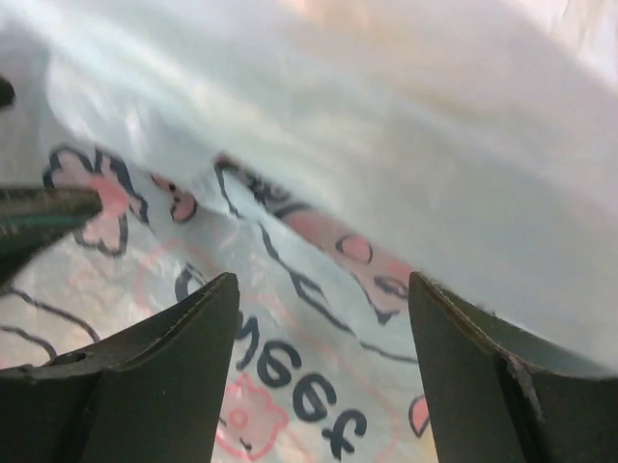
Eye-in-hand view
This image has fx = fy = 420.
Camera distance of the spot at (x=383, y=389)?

21.1 cm

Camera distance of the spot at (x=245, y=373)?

20.3 cm

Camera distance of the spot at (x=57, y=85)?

17.3 cm

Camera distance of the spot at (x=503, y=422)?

6.8 cm

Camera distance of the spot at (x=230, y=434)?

18.9 cm

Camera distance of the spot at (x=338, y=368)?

21.5 cm

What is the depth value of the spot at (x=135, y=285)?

19.0 cm

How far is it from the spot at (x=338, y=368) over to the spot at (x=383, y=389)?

2.5 cm

